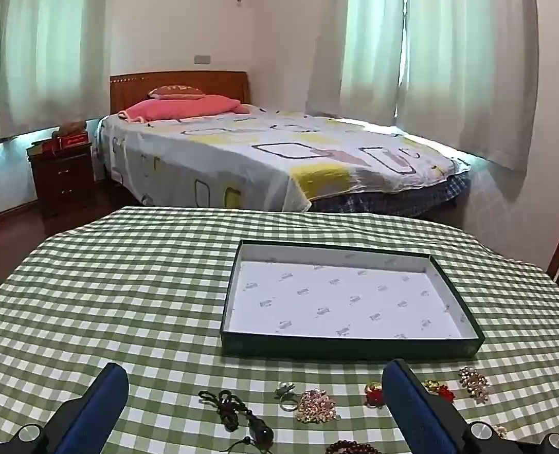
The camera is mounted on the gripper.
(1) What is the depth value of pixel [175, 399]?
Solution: ~0.26 m
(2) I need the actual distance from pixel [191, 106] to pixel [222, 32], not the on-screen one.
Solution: ~1.13 m
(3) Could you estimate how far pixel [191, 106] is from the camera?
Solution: ~2.17 m
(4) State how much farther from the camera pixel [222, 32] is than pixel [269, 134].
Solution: ~1.32 m
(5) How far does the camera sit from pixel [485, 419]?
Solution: ~0.25 m
